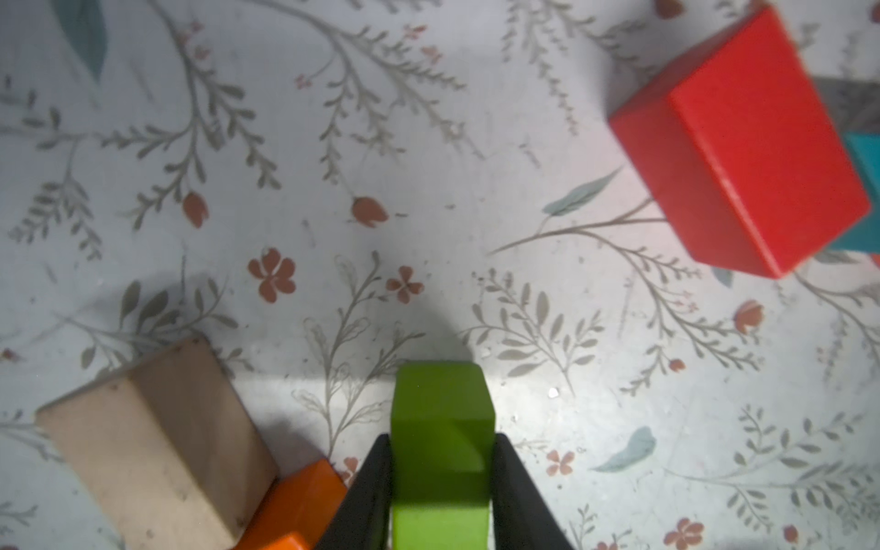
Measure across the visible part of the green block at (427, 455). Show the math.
Physical span ≈ 2.8 cm
Endpoints: (393, 455), (491, 455)
Span in pixels = 491 − 393 = 98 px
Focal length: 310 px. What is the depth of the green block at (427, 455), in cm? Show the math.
Distance from the camera = focal length × physical span / span in pixels = 310 × 2.8 / 98 = 8.9 cm
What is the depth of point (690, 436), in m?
0.12
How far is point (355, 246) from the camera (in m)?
0.11
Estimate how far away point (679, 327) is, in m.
0.12
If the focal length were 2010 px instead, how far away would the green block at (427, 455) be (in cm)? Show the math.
Distance from the camera = focal length × physical span / span in pixels = 2010 × 2.8 / 98 = 57.4 cm
